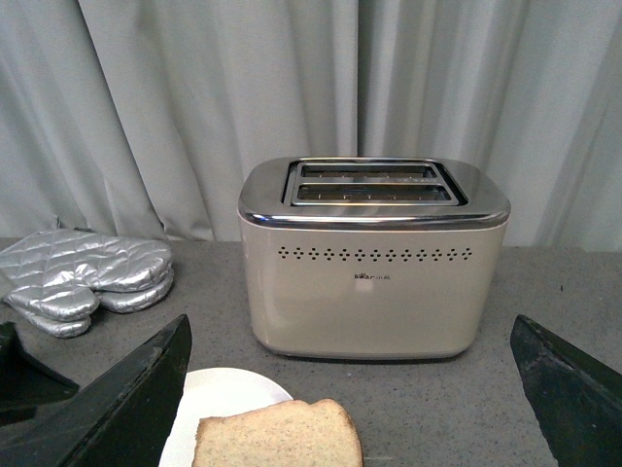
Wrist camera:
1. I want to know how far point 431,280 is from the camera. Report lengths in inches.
That's 13.6 in.
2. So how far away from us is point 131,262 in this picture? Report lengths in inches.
Maybe 19.8 in.
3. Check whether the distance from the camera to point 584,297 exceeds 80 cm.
no
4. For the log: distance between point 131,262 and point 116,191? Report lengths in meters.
I get 0.136 m.
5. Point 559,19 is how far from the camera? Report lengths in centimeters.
Approximately 47.0 cm.
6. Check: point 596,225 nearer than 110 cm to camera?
yes
